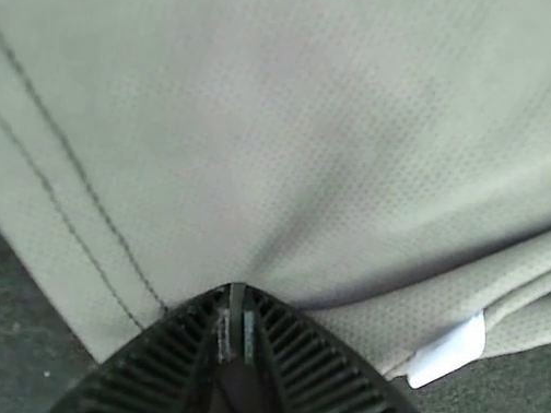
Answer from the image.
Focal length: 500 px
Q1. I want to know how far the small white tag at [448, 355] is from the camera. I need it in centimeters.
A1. Relative to the camera, the small white tag at [448, 355] sits at a depth of 15.5 centimeters.

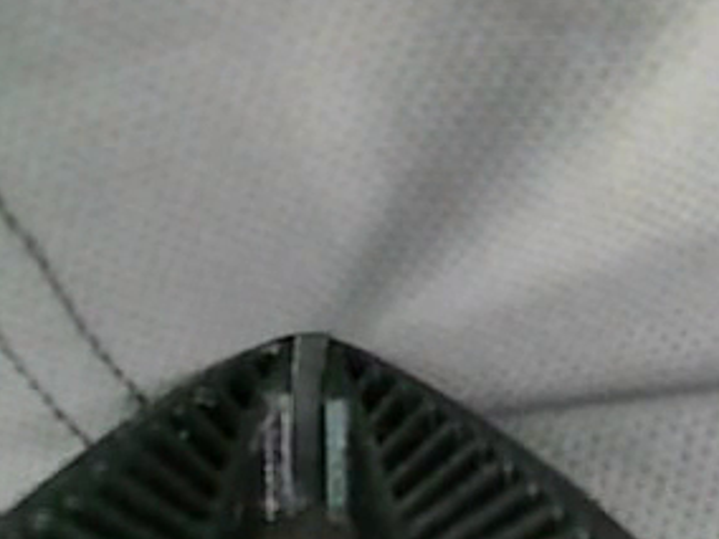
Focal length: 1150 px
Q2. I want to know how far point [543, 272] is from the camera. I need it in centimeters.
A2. Relative to the camera, point [543, 272] sits at a depth of 12.9 centimeters.

